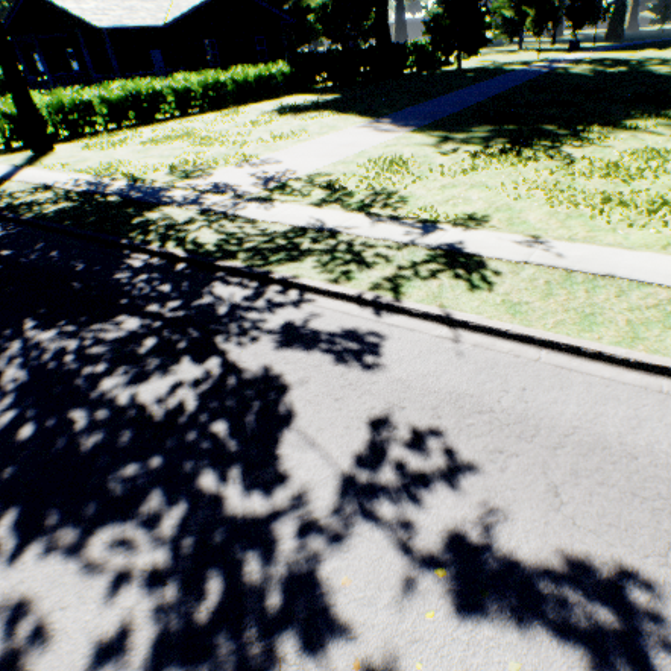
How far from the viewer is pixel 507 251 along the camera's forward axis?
814cm

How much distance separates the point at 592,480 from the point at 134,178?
15720 mm

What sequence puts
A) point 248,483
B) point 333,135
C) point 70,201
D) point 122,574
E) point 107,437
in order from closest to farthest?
point 122,574 < point 248,483 < point 107,437 < point 70,201 < point 333,135

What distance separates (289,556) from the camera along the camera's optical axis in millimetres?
3943

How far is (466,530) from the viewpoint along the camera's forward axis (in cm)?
388

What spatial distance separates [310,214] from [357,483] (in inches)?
300

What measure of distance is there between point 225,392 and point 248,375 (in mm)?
362

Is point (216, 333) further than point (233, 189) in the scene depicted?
No

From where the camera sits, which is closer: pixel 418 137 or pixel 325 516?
pixel 325 516

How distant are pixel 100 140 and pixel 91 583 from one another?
23.1m

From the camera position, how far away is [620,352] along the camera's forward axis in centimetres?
537

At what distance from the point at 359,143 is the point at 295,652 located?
55.9 feet

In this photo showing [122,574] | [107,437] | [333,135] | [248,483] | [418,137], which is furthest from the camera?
[333,135]

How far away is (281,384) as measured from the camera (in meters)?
5.88

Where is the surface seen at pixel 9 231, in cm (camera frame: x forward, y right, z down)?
(1226, -746, -243)

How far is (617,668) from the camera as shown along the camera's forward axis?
2.90 m

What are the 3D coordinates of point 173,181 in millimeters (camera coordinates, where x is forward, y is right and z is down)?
(15072, -4708, -4599)

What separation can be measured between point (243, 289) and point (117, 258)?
3.32 m

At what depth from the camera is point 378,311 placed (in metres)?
7.10

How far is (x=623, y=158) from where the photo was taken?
12.6m

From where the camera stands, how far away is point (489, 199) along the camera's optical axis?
10.9 m

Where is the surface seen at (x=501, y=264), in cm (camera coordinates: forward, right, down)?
(770, 275, -117)

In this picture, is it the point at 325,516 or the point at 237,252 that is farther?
the point at 237,252
